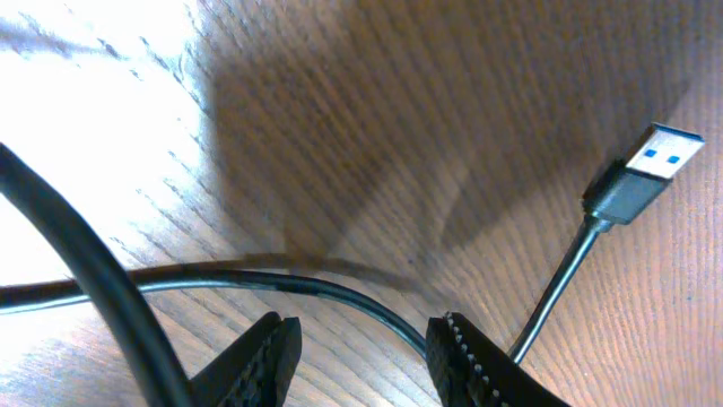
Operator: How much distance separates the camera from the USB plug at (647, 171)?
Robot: Somewhere near 10.7 cm.
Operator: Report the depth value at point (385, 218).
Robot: Its depth is about 10.2 cm.
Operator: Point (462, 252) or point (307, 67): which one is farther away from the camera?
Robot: I'd go with point (462, 252).
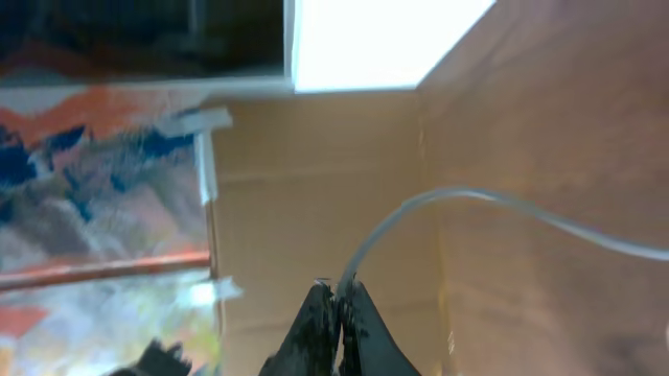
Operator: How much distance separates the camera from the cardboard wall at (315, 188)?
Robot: Somewhere near 90.3 cm.
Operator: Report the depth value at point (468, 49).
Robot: Its depth is about 69.6 cm.
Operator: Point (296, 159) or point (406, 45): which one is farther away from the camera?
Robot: I'd go with point (296, 159).
